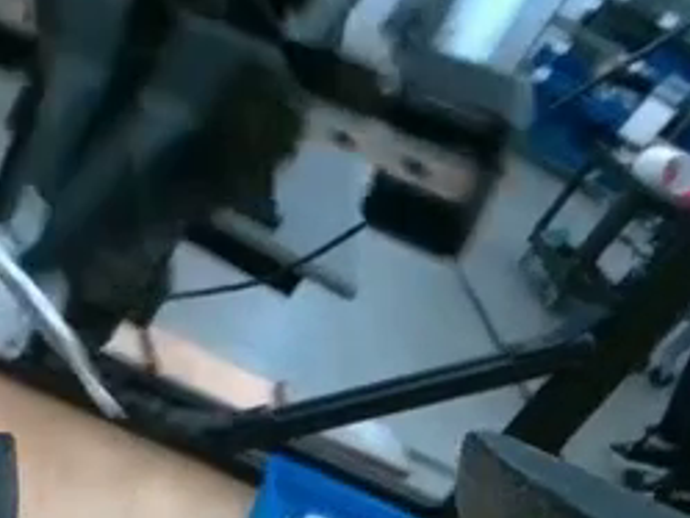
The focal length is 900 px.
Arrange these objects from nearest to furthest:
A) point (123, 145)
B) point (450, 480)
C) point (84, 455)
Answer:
point (123, 145) < point (84, 455) < point (450, 480)

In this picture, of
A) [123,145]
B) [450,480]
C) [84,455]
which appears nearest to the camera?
[123,145]

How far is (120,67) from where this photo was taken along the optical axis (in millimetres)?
238

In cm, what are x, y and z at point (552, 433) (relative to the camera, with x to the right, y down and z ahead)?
(15.6, 13.7, 74.0)

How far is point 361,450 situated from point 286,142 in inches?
24.92

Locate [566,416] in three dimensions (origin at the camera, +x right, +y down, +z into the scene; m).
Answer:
(0.164, 0.122, 0.733)

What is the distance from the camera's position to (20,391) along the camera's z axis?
647 mm

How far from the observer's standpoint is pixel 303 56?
24.6 centimetres

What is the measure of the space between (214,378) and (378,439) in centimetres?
17.7

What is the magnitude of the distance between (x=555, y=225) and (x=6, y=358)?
5.005 meters

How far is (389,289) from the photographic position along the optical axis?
3997mm

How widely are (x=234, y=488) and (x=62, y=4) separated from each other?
0.529 m

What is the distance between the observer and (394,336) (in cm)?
360.0

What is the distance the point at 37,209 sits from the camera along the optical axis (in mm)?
214

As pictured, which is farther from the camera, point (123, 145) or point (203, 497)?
point (203, 497)

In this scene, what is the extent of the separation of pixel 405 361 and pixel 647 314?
2.776m

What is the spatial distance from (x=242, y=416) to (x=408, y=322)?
3094mm

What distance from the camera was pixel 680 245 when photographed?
27.00 inches

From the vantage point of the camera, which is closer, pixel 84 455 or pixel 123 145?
pixel 123 145

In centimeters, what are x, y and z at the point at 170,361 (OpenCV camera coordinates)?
(-15.9, 9.3, 79.9)

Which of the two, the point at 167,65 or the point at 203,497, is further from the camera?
the point at 203,497

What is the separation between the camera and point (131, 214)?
232 mm

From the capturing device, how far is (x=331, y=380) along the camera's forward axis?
2962 mm
